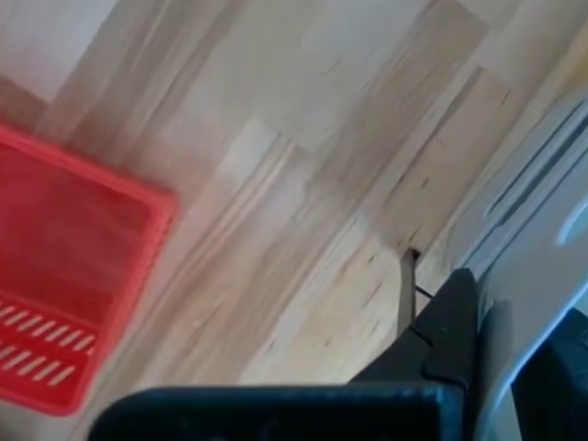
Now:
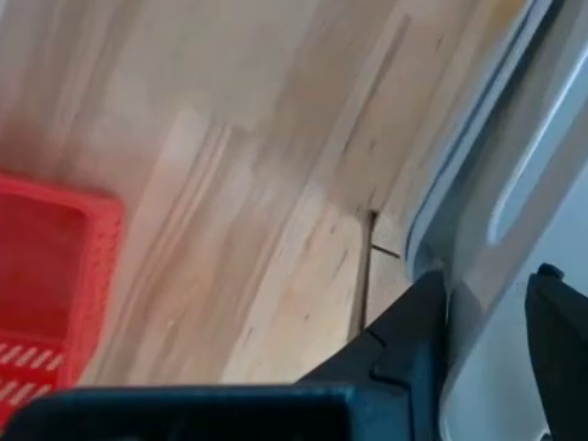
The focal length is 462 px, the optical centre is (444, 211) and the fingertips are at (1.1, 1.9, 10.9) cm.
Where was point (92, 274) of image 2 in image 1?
[141, 265]
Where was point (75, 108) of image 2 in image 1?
[156, 103]
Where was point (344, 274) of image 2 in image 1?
[373, 307]
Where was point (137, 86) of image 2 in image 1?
[218, 90]
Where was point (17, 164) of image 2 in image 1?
[91, 148]
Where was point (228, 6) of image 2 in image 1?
[315, 31]
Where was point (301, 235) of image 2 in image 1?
[339, 260]
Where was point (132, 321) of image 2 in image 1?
[159, 317]
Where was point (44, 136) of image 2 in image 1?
[122, 126]
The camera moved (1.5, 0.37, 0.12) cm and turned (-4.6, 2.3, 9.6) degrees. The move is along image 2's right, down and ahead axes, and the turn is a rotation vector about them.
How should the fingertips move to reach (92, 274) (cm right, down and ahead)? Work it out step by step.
Same point in image 1: (141, 265)
Lens distortion: small
Without the rotation = (141, 265) rotated by (4.6, -2.3, -9.6) degrees = (128, 281)
Shift in x = 128 - 92 = 36 px
Pixels from centre = 128 - 444 = -316 px
Depth = (focal length * move right - pixels from centre * move ahead) / shift = (462 * 1.5 - (-316) * 0.12) / 36 = (693 - (-37.92)) / 36 = 730.92 / 36 = 20.3 cm
Right of the camera: about -15.7 cm
Down from the camera: about 2.8 cm
From the fingertips = (right, down, depth) - fingertips = (-15.7, 2.8, 20.3) - (1.1, 1.9, 10.9) = (-16.8, 0.9, 9.4) cm
Between the fingers? no
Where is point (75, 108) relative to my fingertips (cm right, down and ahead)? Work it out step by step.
Same point in image 1: (156, 103)
Lens distortion: small
Without the rotation = (156, 103) rotated by (4.6, -2.3, -9.6) degrees = (106, 114)
Shift in x = 106 - 75 = 31 px
Pixels from centre = 106 - 444 = -338 px
Depth = (focal length * move right - pixels from centre * move ahead) / shift = (462 * 1.5 - (-338) * 0.12) / 31 = (693 - (-40.56)) / 31 = 733.56 / 31 = 23.7 cm
Right of the camera: about -19.2 cm
Down from the camera: about -5.4 cm
From the fingertips = (right, down, depth) - fingertips = (-19.2, -5.4, 23.7) - (1.1, 1.9, 10.9) = (-20.3, -7.3, 12.8) cm
Between the fingers? no
